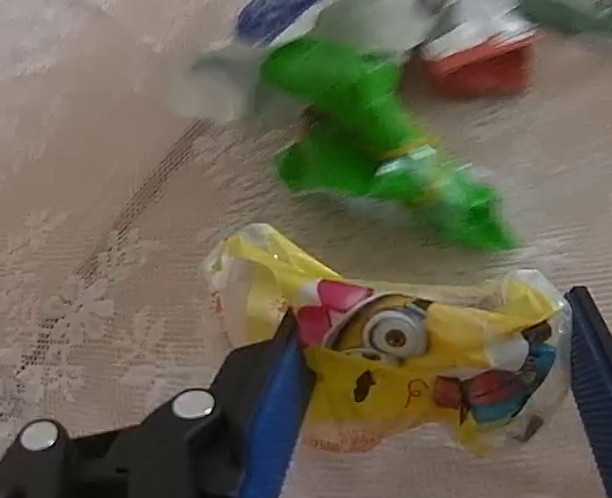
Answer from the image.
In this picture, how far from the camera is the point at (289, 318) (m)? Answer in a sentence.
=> The point at (289, 318) lies at roughly 0.113 m from the camera.
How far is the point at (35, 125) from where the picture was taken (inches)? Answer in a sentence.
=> The distance from the camera to the point at (35, 125) is 10.8 in.
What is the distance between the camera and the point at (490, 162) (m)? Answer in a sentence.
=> The point at (490, 162) sits 0.196 m from the camera.
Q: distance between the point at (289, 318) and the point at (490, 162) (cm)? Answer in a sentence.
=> The point at (289, 318) and the point at (490, 162) are 12.1 cm apart.
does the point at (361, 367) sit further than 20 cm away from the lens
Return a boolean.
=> false
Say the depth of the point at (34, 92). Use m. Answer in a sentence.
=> The estimated depth of the point at (34, 92) from the camera is 0.291 m.
